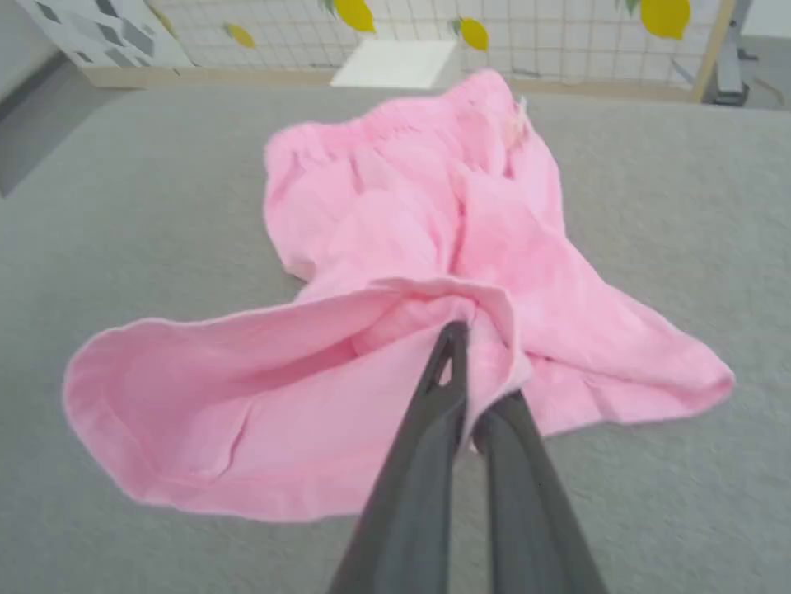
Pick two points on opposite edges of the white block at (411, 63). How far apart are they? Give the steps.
Real size ≈ 24.5 cm
Edges: (345, 62), (459, 65)
Size in the image = √((459 − 345)² + (65 − 62)²) = 114 px
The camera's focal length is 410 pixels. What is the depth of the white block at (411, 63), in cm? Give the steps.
Depth = focal length × real size ÷ size in the image = 410 × 24.5 ÷ 114 = 88.1 cm
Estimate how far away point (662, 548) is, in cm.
16.7
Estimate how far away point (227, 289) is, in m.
0.28
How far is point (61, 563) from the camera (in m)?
0.21
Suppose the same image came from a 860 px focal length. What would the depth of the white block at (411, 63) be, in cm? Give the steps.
Depth = focal length × real size ÷ size in the image = 860 × 24.5 ÷ 114 = 184.8 cm
